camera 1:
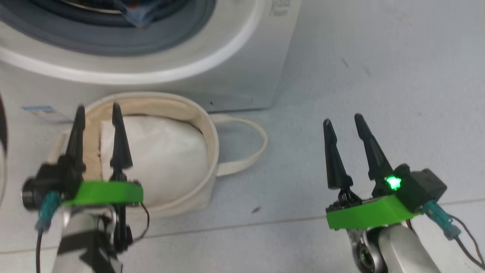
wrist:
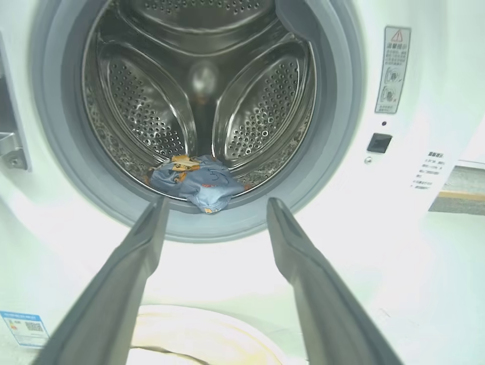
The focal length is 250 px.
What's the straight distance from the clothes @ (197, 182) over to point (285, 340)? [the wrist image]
0.319 m

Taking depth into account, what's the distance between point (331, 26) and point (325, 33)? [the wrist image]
0.007 m

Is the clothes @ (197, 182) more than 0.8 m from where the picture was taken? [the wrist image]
No

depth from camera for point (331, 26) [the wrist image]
0.213 m

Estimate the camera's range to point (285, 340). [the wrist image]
0.446 m

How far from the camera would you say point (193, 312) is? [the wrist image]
0.366 m

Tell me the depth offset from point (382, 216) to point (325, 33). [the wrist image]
-0.099 m

